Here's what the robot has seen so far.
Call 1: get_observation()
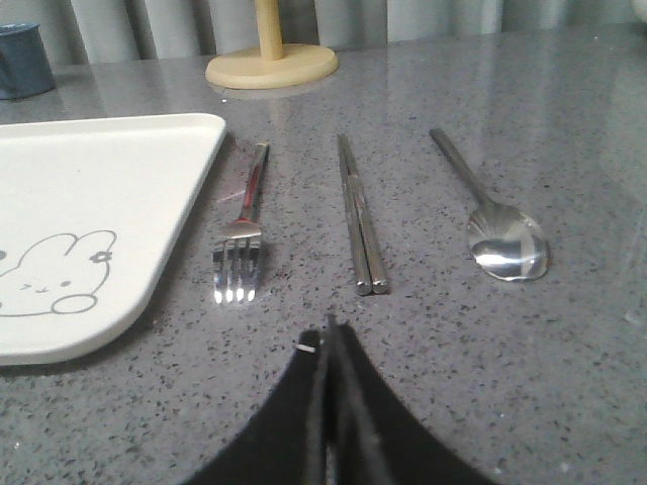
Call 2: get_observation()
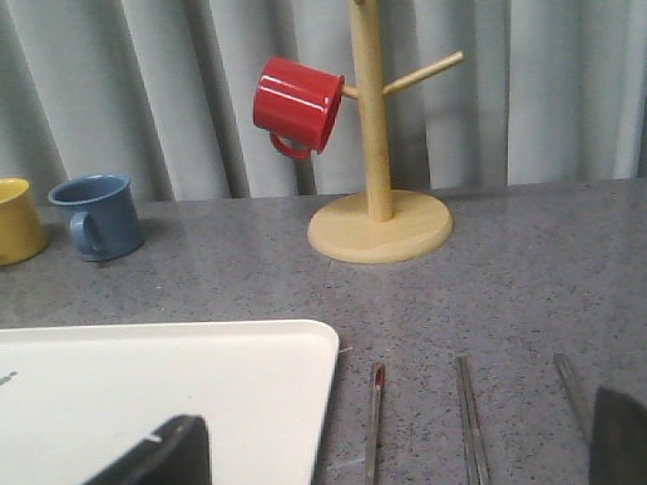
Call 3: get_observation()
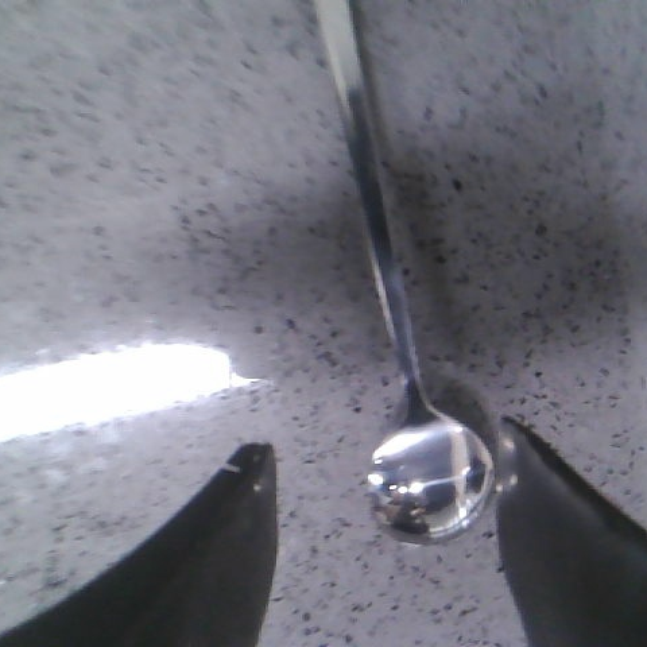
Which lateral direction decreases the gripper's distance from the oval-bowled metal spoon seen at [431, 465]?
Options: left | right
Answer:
right
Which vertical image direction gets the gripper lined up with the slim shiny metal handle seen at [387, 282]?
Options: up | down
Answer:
up
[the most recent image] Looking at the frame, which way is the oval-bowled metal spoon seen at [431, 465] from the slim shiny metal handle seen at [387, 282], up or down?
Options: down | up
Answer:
down
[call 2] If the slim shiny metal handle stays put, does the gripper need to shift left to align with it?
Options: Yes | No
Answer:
Yes
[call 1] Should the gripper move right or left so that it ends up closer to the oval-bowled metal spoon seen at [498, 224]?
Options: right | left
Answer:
right
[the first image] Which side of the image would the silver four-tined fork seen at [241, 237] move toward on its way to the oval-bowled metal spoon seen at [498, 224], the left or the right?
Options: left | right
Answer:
right
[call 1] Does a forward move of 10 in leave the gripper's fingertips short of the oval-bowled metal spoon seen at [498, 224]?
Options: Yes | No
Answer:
No
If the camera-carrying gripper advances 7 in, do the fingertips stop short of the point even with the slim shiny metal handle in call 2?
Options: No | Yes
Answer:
Yes
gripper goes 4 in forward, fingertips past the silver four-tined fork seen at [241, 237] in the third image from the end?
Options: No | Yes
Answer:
No
